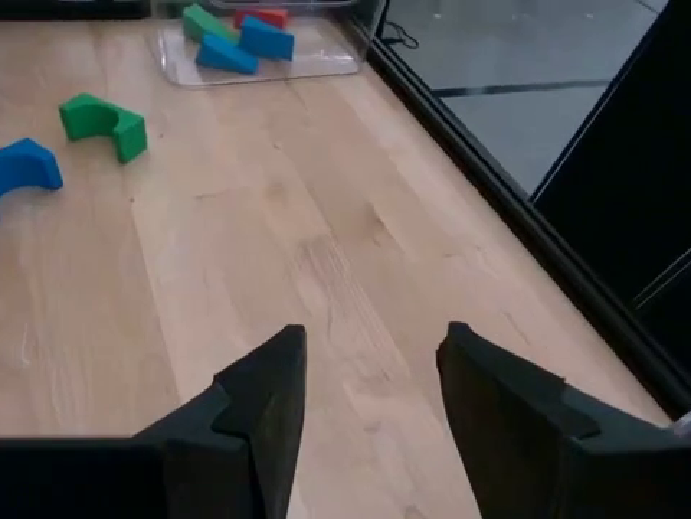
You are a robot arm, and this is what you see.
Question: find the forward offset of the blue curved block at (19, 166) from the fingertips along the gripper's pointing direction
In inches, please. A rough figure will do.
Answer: Estimated 9 inches.

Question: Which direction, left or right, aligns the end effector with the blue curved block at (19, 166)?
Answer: I'm going with left.

